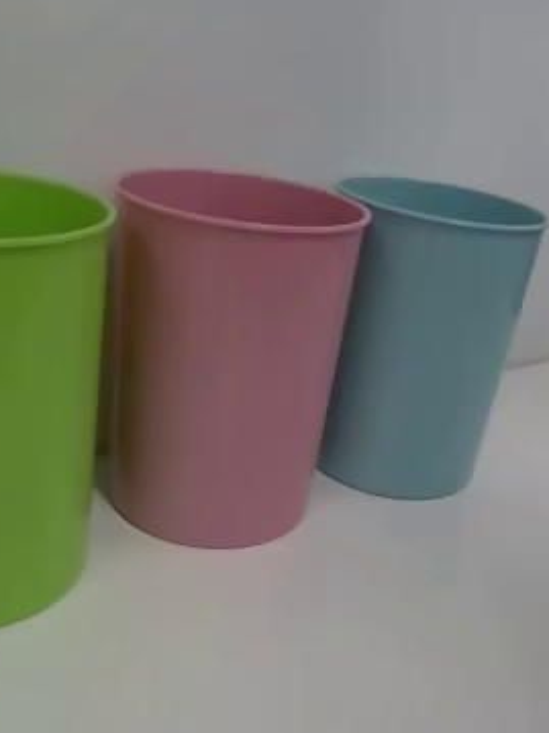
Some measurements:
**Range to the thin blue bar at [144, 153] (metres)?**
I can't see the thin blue bar here.

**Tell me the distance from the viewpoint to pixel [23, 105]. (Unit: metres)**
The depth is 0.512 m.

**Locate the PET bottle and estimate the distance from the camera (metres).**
I don't see any PET bottle in this image.

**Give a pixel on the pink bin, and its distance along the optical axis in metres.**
[229, 360], 0.478 m

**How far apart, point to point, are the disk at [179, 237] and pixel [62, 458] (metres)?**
I don't see any disk in this image.

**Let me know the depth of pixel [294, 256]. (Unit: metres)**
The camera is 0.464 m from pixel [294, 256].

